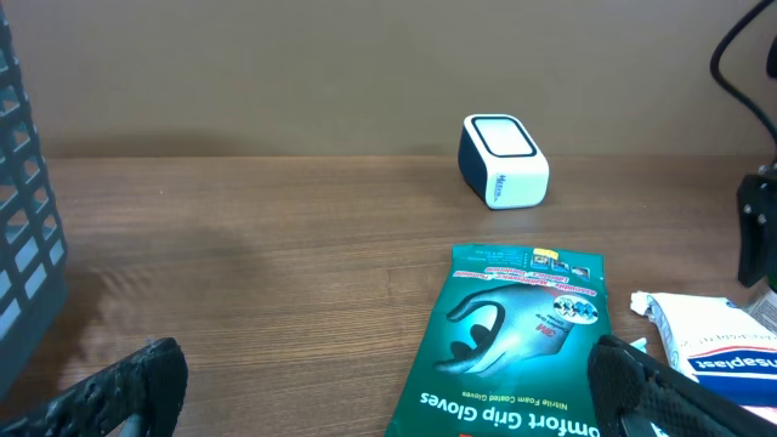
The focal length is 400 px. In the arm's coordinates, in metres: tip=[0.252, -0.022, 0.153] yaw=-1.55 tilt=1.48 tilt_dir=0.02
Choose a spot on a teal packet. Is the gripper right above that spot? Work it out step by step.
Teal packet: at (498, 380)
Spot straight below the gripper: below the image
Gap right in the image ≈ 0.083 m
Gap up in the image ≈ 0.105 m
Image right, in the arm's axes = (cos(yaw), sin(yaw)) = (cos(-1.55), sin(-1.55)) = (0.021, -1.000)
Image up, in the arm's axes = (-sin(yaw), cos(yaw)) = (1.000, 0.021)
Move = gap right · image right + gap up · image up = 0.083 · (0.021, -1.000) + 0.105 · (1.000, 0.021) = (0.107, -0.081) m
New position = tip + move = (0.252, -0.022) + (0.107, -0.081) = (0.359, -0.103) m
Length of the move = √(0.107² + (-0.081)²) = 0.134 m
Lined up (within 0.02 m)? 0.134 ≥ 0.02, so no
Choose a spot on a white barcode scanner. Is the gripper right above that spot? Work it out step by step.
White barcode scanner: at (503, 163)
Spot straight below the gripper: below the image
Gap right in the image ≈ 0.144 m
Gap up in the image ≈ 0.388 m
Image right, in the arm's axes = (cos(yaw), sin(yaw)) = (cos(-1.55), sin(-1.55)) = (0.021, -1.000)
Image up, in the arm's axes = (-sin(yaw), cos(yaw)) = (1.000, 0.021)
Move = gap right · image right + gap up · image up = 0.144 · (0.021, -1.000) + 0.388 · (1.000, 0.021) = (0.391, -0.136) m
New position = tip + move = (0.252, -0.022) + (0.391, -0.136) = (0.643, -0.158) m
Length of the move = √(0.391² + (-0.136)²) = 0.414 m
Lined up (within 0.02 m)? 0.414 ≥ 0.02, so no
